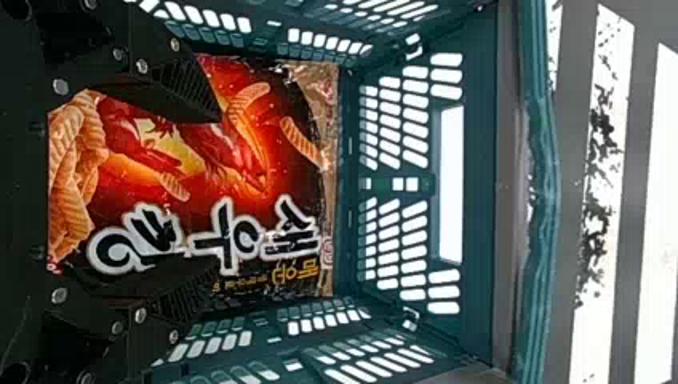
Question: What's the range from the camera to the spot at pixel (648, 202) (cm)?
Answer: The spot at pixel (648, 202) sits about 219.3 cm away.

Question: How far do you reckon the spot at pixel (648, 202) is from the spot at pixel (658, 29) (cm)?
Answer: About 109.3 cm, straight-line.

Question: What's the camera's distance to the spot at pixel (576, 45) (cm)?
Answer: The spot at pixel (576, 45) sits about 175.8 cm away.

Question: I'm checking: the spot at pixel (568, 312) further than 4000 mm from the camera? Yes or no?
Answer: no

